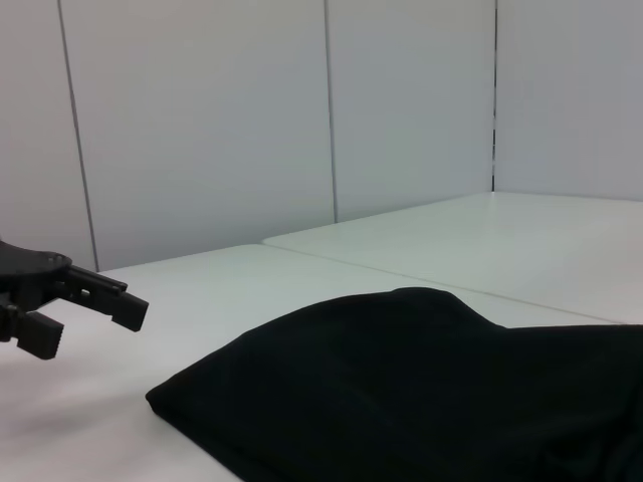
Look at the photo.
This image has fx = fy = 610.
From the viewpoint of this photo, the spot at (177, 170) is 893 mm away.
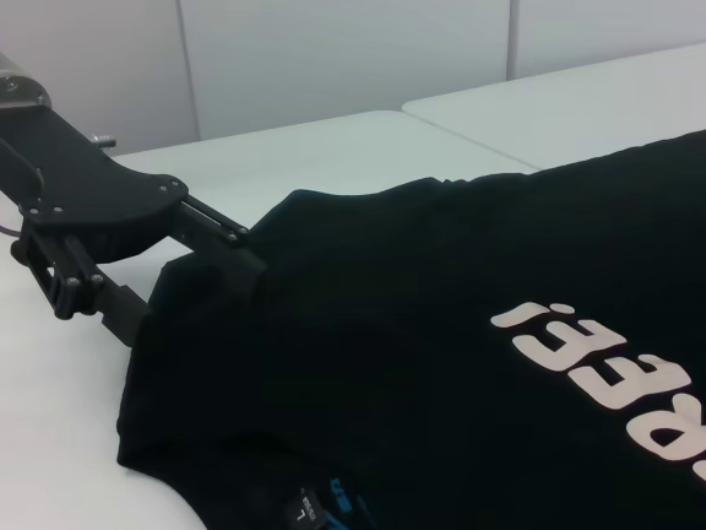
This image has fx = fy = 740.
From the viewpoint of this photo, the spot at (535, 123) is 760 mm away.
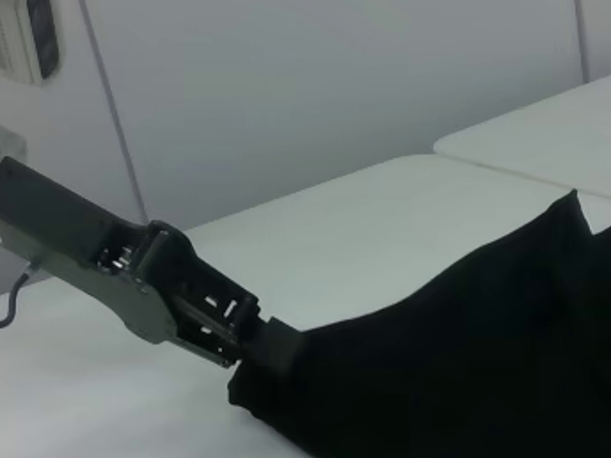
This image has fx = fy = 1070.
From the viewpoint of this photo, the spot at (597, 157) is 721 mm away.
